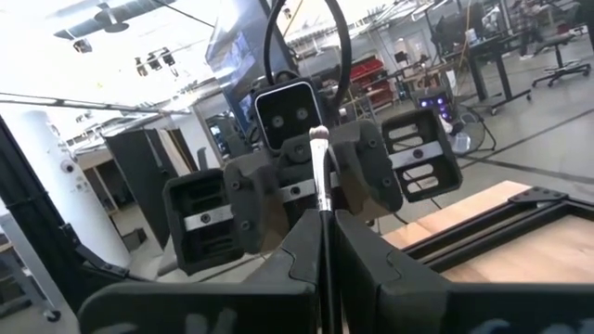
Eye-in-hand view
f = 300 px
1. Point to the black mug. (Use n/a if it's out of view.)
n/a
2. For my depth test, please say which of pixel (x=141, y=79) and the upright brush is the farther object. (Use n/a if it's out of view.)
pixel (x=141, y=79)
